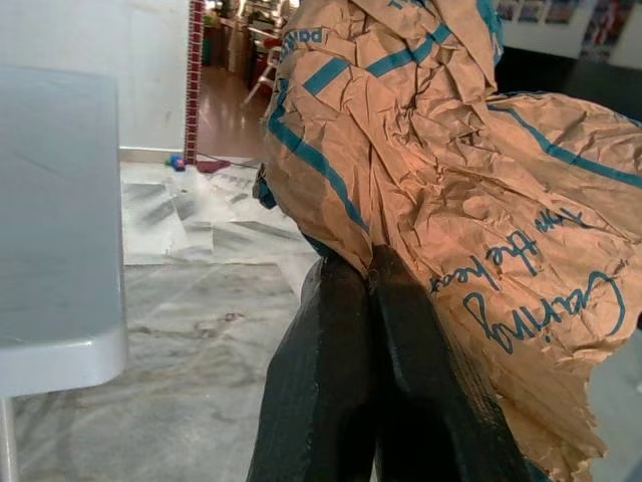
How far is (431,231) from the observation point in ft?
0.368

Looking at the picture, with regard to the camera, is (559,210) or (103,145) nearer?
(559,210)

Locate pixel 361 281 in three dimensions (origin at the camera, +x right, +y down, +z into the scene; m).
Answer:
(0.008, 0.009, 0.078)

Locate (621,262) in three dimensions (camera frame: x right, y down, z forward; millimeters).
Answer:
(91, 8, 123)

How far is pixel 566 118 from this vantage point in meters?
0.142

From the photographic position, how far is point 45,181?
1.344 ft

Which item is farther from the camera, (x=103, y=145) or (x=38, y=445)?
(x=38, y=445)

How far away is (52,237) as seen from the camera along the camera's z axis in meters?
0.328

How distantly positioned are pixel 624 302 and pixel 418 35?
0.327ft

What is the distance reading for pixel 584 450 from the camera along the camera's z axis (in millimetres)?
96

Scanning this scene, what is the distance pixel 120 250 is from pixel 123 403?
812mm

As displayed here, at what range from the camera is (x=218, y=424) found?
0.977 metres

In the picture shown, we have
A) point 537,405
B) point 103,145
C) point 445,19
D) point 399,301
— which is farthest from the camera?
point 103,145

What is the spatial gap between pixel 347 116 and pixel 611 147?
10.0cm

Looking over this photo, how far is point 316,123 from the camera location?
0.102 m

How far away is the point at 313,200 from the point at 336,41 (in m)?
0.052

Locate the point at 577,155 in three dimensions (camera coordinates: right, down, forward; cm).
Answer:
(8.6, -2.7, 13.6)

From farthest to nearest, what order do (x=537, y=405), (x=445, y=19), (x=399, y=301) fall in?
(x=445, y=19)
(x=537, y=405)
(x=399, y=301)

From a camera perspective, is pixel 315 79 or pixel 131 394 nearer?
pixel 315 79

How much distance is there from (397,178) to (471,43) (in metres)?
0.053

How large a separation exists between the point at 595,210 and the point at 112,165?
0.480 m

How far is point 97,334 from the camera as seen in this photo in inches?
9.78

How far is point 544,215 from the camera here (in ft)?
0.402
